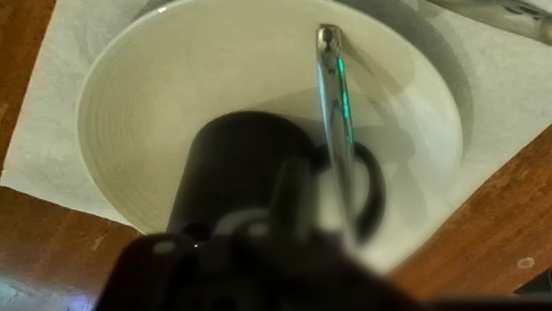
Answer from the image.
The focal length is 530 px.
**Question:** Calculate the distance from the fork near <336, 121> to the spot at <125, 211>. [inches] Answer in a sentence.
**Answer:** Measured point to point, the fork near <336, 121> and the spot at <125, 211> are 6.4 inches apart.

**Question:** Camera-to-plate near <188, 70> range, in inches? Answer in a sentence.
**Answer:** Looking through the camera, the plate near <188, 70> is about 11.5 inches away.

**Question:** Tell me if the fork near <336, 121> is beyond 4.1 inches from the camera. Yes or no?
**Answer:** yes

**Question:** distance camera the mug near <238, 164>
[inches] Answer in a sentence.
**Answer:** The mug near <238, 164> appears at a camera distance of 11.2 inches.

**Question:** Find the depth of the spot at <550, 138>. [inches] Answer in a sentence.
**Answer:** From the lens, the spot at <550, 138> is about 12.5 inches away.

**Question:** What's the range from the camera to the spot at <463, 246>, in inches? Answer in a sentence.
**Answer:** The range from the camera to the spot at <463, 246> is 15.7 inches.

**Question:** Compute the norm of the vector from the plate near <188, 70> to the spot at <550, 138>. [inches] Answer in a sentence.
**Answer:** The segment joining the plate near <188, 70> and the spot at <550, 138> has a length of 9.0 inches.

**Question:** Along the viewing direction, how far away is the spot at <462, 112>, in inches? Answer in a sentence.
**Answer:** From the viewpoint of this photo, the spot at <462, 112> is 12.0 inches away.

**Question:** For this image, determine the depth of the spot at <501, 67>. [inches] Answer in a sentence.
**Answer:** The spot at <501, 67> has a depth from the camera of 11.1 inches.

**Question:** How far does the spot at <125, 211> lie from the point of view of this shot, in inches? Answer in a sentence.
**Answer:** The distance from the camera to the spot at <125, 211> is 13.8 inches.

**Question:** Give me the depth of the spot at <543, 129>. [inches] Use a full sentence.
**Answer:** The distance between the camera and the spot at <543, 129> comes out to 12.2 inches.

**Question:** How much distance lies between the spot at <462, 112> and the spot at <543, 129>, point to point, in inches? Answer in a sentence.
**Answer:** The Euclidean distance from the spot at <462, 112> to the spot at <543, 129> measures 2.2 inches.

